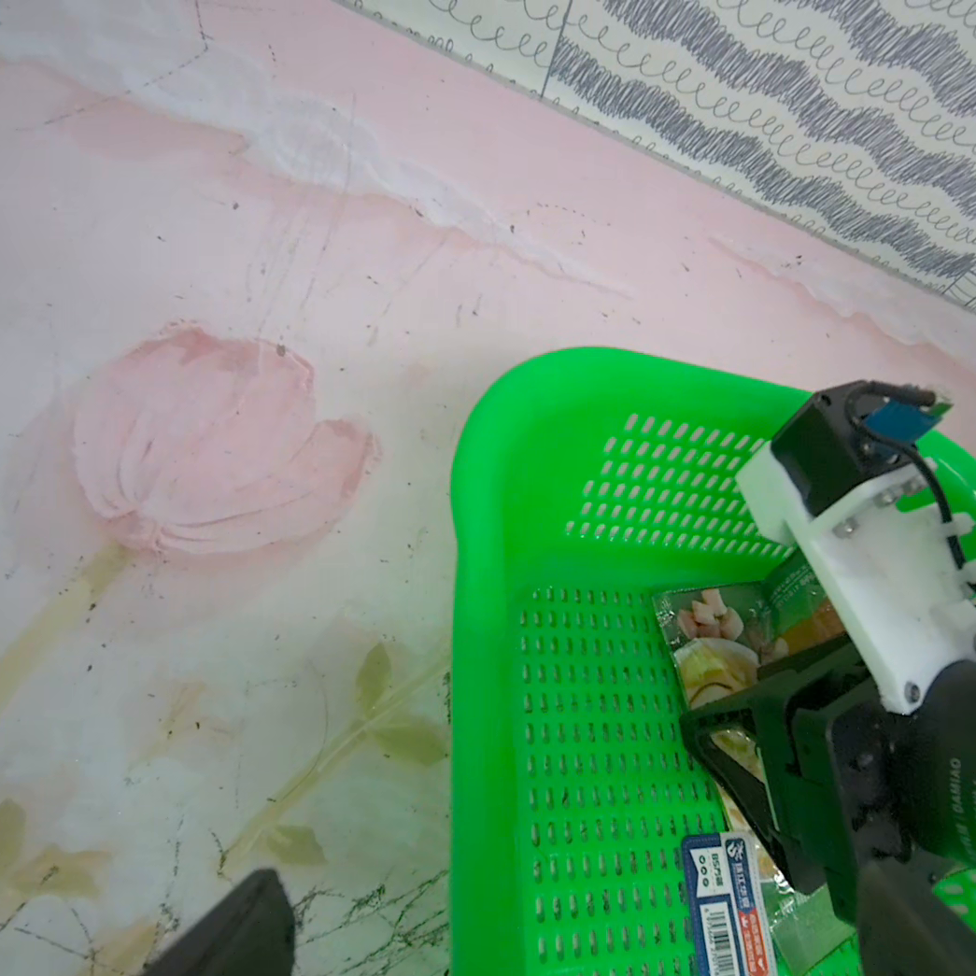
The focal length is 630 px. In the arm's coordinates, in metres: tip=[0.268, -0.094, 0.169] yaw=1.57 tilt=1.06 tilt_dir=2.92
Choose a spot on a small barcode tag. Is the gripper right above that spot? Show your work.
Small barcode tag: at (714, 916)
Where the gripper would land: (487, 919)
Offset right in the image ≈ 0.115 m
Offset up in the image ≈ 0.005 m
Image right, in the arm's axes = (cos(yaw), sin(yaw)) = (cos(1.57), sin(1.57)) = (0.001, 1.000)
Image up, in the arm's axes = (-sin(yaw), cos(yaw)) = (-1.000, 0.001)
Move = offset right × image right + offset up × image up = 0.115 × (0.001, 1.000) + 0.005 × (-1.000, 0.001) = (-0.005, 0.115) m
New position = tip + move = (0.268, -0.094) + (-0.005, 0.115) = (0.263, 0.021) m
Distance to move = √((-0.005)² + 0.115²) = 0.115 m
Lined up (within 0.02 m)? 0.115 ≥ 0.02, so no
